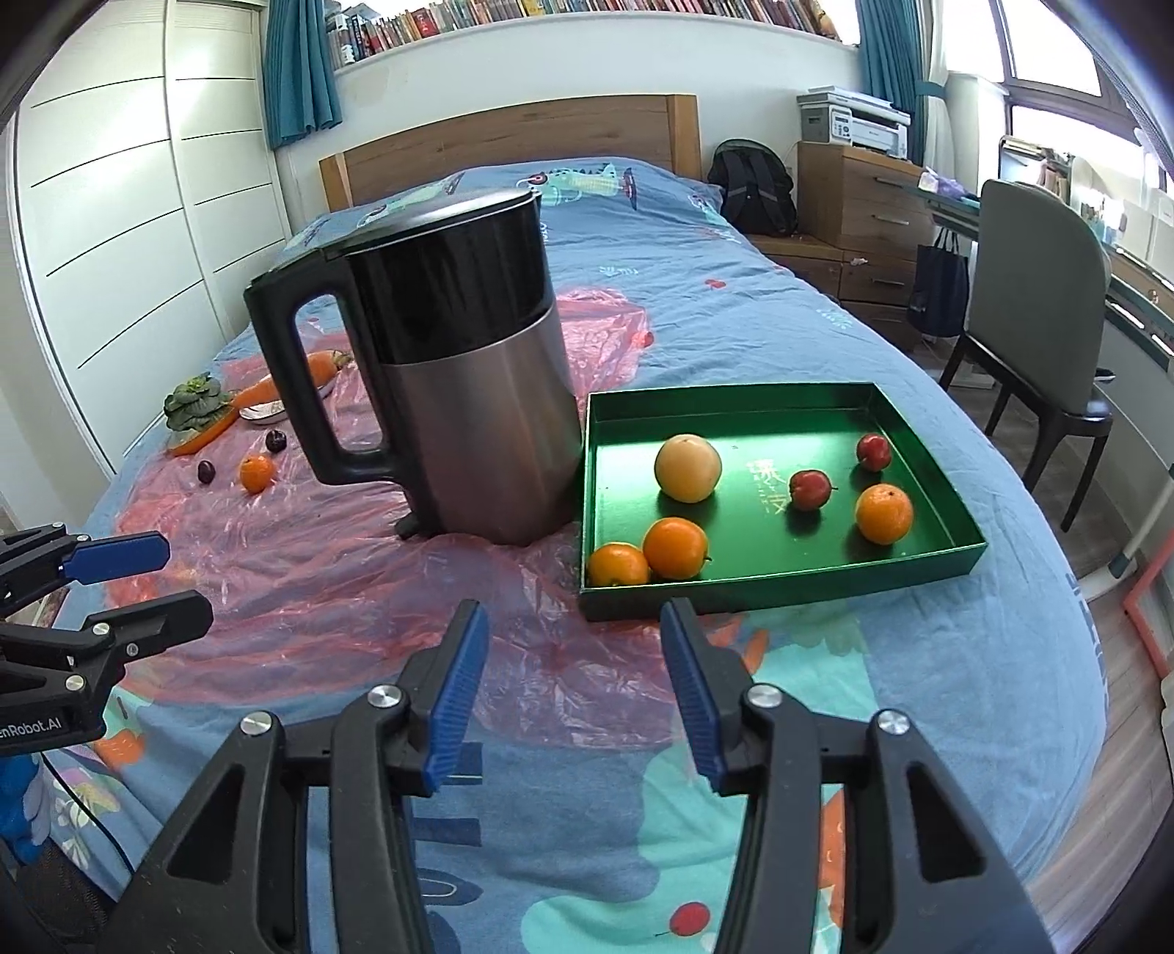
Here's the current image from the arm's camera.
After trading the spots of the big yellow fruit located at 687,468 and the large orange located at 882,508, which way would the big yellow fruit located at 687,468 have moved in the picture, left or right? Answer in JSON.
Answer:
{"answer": "right"}
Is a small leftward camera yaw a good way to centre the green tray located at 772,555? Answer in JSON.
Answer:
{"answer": "no"}
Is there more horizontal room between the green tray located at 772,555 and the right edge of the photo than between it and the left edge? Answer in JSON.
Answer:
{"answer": "no"}
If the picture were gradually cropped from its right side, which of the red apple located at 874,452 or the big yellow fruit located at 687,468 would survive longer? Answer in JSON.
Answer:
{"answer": "the big yellow fruit"}
